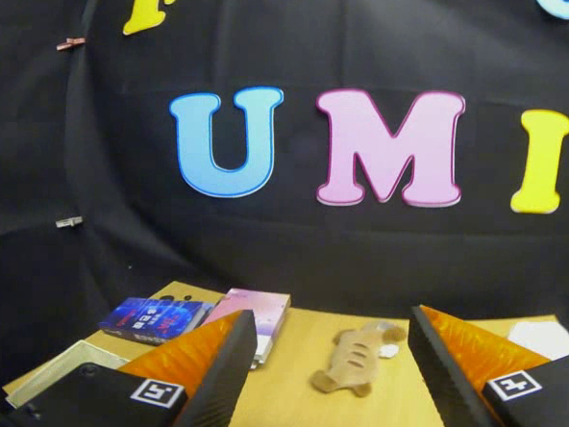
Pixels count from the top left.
[request] Find the distance between the surface at (121, 252) and the camera. Use centimeters. Format: JSON
[reply] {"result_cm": 110.7}
[request] At which pixel can you see the dark blue box, and how far away, in centimeters? Format: JSON
[reply] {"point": [154, 318], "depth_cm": 70.1}
[request] What's the camera depth reading for the surface at (536, 252) (centimeters)? Format: JSON
[reply] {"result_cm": 64.0}
